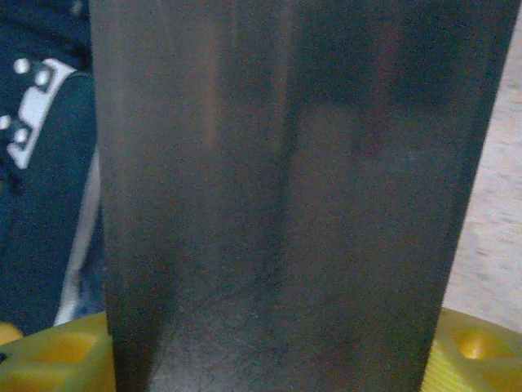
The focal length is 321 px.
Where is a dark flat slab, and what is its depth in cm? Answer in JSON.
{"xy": [277, 163], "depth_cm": 5.4}
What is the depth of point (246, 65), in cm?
5.0
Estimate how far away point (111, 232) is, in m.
0.06
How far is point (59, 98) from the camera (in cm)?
27.7
